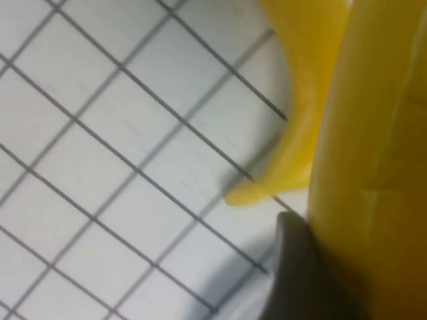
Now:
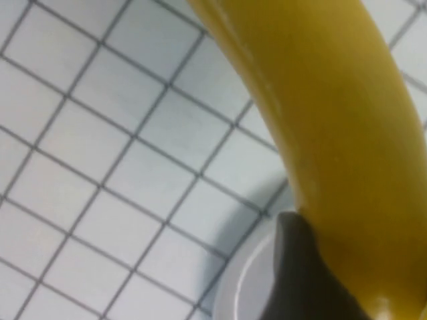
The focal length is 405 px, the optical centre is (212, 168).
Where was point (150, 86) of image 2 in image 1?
[162, 122]
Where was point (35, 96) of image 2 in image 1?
[39, 113]
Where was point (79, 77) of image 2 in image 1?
[89, 102]
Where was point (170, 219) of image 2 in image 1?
[160, 262]
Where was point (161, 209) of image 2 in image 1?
[153, 250]
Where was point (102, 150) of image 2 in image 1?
[100, 180]
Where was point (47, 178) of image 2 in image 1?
[37, 200]
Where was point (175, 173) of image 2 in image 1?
[173, 215]
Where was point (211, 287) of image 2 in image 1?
out of view
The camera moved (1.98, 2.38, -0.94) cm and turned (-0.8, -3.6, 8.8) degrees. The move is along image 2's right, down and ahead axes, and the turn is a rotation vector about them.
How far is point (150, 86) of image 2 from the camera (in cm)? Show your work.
Same point in image 1: (162, 122)
Lens distortion: small
Without the rotation = (162, 122) rotated by (0.8, 3.6, -8.8) degrees = (181, 123)
Parallax in y = 123 - 86 = 37 px
Pixels from centre = 123 - 168 = -45 px
Depth = (focal length * move down - pixels from centre * move ahead) / parallax = (405 * 2.38 - (-45) * (-0.94)) / 37 = (963.9 - 42.3) / 37 = 921.6 / 37 = 24.9 cm
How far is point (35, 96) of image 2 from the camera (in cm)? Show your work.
Same point in image 1: (39, 113)
Lens distortion: small
Without the rotation = (39, 113) rotated by (0.8, 3.6, -8.8) degrees = (61, 133)
Parallax in y = 133 - 96 = 37 px
Pixels from centre = 133 - 168 = -35 px
Depth = (focal length * move down - pixels from centre * move ahead) / parallax = (405 * 2.38 - (-35) * (-0.94)) / 37 = (963.9 - 32.9) / 37 = 931 / 37 = 25.2 cm
